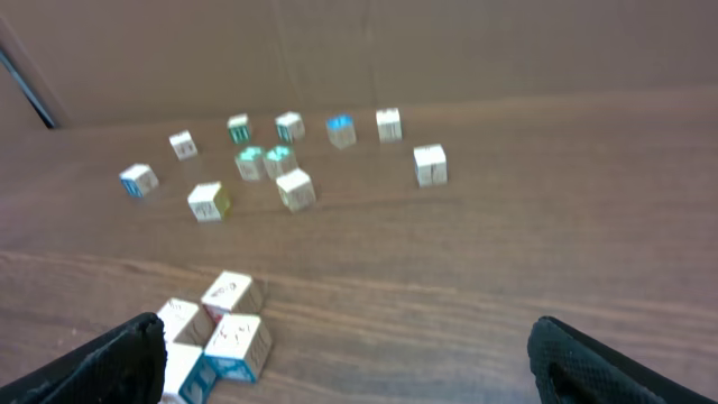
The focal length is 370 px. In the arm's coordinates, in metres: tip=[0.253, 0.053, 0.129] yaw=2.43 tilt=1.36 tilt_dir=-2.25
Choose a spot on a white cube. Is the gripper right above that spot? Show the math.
White cube: pixel (430, 157)
Where the gripper would land: below the image
Offset right in the image ≈ 0.057 m
Offset up in the image ≈ 0.282 m
Image right, in the arm's axes = (cos(yaw), sin(yaw)) = (cos(2.43), sin(2.43)) = (-0.757, 0.653)
Image up, in the arm's axes = (-sin(yaw), cos(yaw)) = (-0.653, -0.757)
Move = offset right × image right + offset up × image up = 0.057 × (-0.757, 0.653) + 0.282 × (-0.653, -0.757) = (-0.227, -0.176) m
Target = tip + move = (0.253, 0.053) + (-0.227, -0.176) = (0.026, -0.123) m
Length of the move = √((-0.227)² + (-0.176)²) = 0.287 m
Lined up (within 0.02 m)? 0.287 ≥ 0.02, so no
